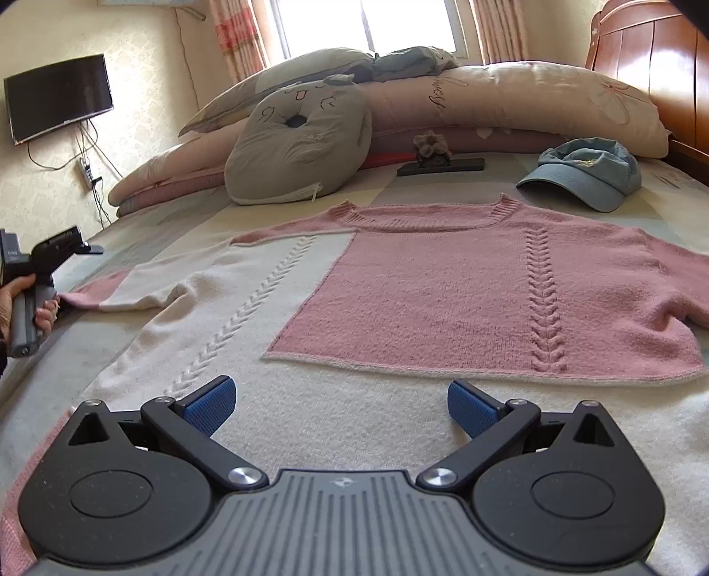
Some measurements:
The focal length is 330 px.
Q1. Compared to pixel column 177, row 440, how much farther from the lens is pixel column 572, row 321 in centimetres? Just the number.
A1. 10.1

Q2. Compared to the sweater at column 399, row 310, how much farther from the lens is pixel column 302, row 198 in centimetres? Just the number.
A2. 31.5

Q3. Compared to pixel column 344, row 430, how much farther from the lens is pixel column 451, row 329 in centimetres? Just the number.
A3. 3.9

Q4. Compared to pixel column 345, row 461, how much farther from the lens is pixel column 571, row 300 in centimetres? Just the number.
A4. 4.4

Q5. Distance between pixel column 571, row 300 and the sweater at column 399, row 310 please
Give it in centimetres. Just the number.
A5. 12.1

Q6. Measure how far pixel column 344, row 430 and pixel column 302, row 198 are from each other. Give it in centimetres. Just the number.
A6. 45.7

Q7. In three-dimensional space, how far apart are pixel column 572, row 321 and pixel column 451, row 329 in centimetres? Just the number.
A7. 7.9

